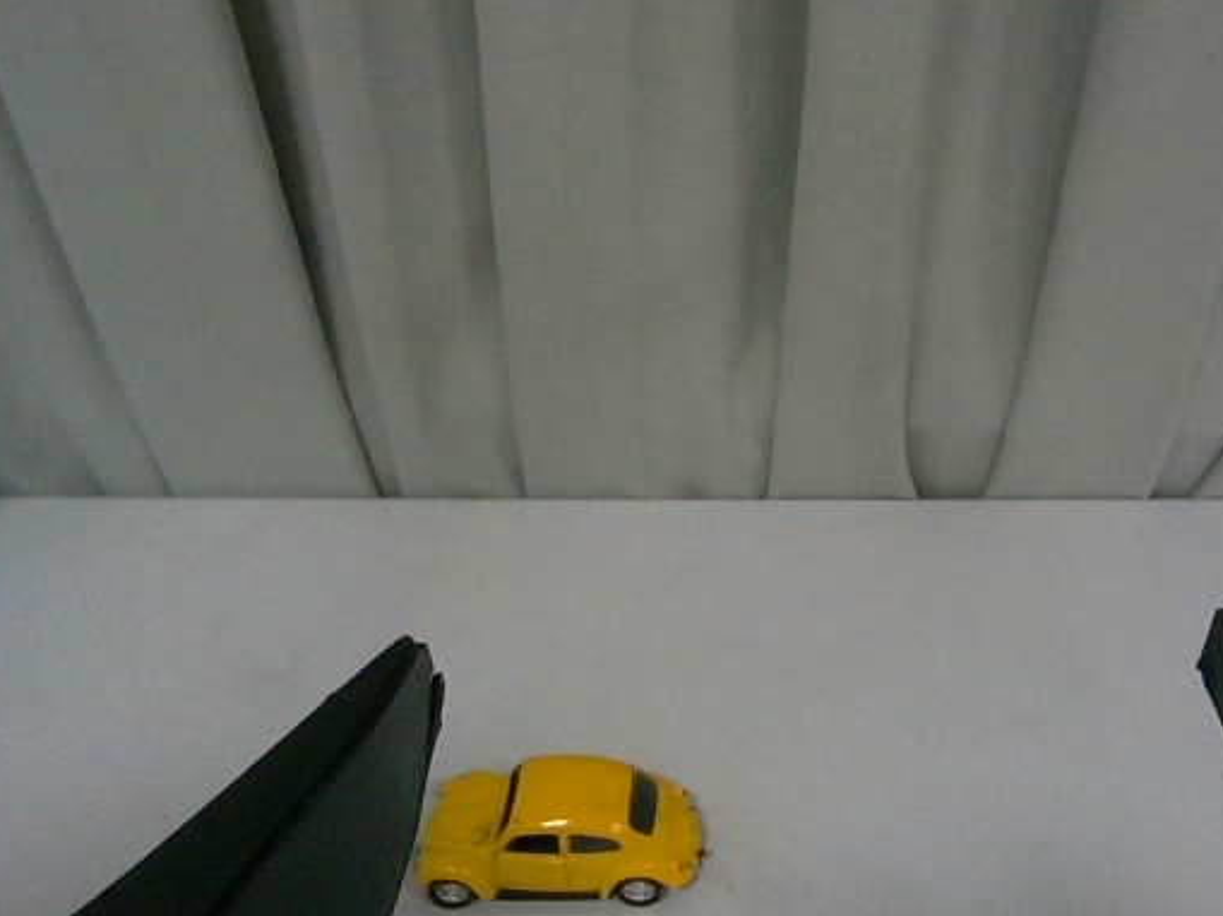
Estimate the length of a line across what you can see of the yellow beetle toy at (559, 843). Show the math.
True size: about 4.8 cm
Endpoints: (558, 755), (561, 897)
Apparent size = sqrt((561 - 558)^2 + (897 - 755)^2) = 142 px
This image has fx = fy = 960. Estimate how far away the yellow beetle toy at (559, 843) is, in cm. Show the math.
Depth = focal length * true size / apparent size = 960 * 4.8 / 142 = 32.5 cm
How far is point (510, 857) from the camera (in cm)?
33.2
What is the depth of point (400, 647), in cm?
9.5
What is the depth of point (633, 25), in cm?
39.6
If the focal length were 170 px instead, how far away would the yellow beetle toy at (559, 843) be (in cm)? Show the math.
Depth = focal length * true size / apparent size = 170 * 4.8 / 142 = 5.7 cm
